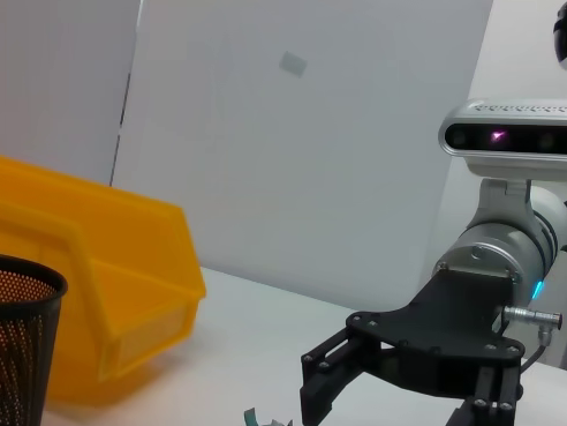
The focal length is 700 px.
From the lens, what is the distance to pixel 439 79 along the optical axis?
0.80 m

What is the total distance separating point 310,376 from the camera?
0.36 m

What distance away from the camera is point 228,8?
834mm

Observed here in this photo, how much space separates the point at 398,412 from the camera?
0.56 m

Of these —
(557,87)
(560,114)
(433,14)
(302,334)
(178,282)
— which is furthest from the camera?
(557,87)

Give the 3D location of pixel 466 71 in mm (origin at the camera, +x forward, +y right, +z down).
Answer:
(794, 203, -158)

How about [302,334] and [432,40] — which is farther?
[432,40]

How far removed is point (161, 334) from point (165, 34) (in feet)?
1.54

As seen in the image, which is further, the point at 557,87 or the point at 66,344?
the point at 557,87

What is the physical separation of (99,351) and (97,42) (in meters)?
0.46

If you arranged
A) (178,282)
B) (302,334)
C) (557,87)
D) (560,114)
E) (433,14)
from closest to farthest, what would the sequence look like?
1. (560,114)
2. (178,282)
3. (302,334)
4. (433,14)
5. (557,87)

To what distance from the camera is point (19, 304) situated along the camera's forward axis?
1.040ft

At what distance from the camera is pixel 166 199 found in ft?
2.88

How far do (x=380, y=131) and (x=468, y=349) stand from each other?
498 millimetres

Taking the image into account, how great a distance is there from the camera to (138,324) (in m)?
0.45

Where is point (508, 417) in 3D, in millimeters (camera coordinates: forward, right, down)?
(316, 101, 91)

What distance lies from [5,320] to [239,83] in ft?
1.87

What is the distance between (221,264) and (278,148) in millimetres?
163

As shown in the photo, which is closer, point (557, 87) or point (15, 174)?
point (15, 174)

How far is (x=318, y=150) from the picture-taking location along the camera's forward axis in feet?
2.74

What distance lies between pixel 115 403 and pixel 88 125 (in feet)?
1.37

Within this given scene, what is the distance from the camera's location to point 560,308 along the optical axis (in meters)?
2.10

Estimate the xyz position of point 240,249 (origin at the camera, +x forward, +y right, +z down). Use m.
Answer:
(0.868, -0.054, 0.046)
